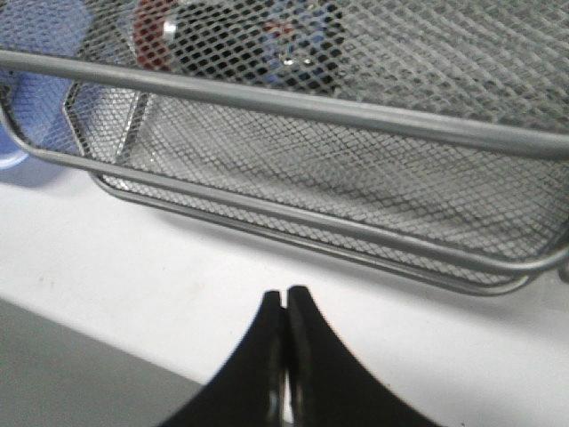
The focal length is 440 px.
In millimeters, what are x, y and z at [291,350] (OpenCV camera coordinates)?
(2, 30, 89)

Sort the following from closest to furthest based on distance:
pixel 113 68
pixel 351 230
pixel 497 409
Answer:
pixel 113 68 → pixel 351 230 → pixel 497 409

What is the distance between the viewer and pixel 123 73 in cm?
12.9

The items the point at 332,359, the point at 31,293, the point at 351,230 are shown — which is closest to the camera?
the point at 332,359

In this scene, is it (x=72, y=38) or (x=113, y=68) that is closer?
(x=113, y=68)

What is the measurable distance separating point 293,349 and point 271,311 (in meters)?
0.013

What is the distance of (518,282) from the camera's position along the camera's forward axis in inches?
7.13

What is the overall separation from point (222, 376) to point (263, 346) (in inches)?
0.45

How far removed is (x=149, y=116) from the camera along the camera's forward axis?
0.319 meters

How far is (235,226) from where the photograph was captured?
231 millimetres

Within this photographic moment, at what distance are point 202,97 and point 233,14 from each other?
46 mm

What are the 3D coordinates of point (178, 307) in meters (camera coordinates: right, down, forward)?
(-0.065, 0.065, 0.275)

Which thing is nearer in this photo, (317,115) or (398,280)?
(317,115)

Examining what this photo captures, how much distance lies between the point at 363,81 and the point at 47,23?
5.32 inches

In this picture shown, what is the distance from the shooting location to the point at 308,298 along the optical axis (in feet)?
0.344

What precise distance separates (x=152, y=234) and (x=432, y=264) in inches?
7.30

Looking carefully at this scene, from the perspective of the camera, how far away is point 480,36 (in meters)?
0.106

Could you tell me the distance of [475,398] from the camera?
0.216 meters

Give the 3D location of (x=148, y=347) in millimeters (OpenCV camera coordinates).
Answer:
(-82, 89, 272)

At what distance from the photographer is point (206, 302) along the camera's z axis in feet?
0.889

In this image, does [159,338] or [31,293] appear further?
[31,293]

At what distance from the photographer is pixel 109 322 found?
0.287 meters

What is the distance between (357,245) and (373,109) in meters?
0.128
